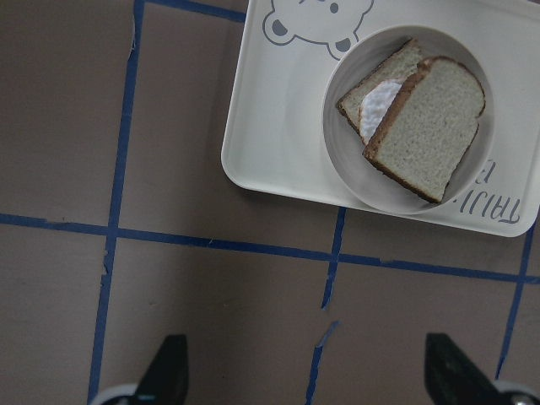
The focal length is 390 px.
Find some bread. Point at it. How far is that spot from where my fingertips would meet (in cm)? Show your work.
Where the fingertips would meet: at (302, 344), depth ≈ 16.0 cm
Bread: at (424, 134), depth ≈ 39.5 cm
Ahead = object depth − fingertip depth = 39.5 − 16.0 = 23.5 cm
Right of the fingertips ≈ 14.2 cm
Down from the fingertips ≈ -12.8 cm
Distance = √(ahead² + right² + down²) = √(23.5² + 14.2² + (-12.8)²) = 30.3 cm
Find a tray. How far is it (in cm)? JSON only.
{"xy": [295, 41], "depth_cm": 41.0}
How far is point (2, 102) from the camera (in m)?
0.373
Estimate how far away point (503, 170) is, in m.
0.462
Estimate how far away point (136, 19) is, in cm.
38.3
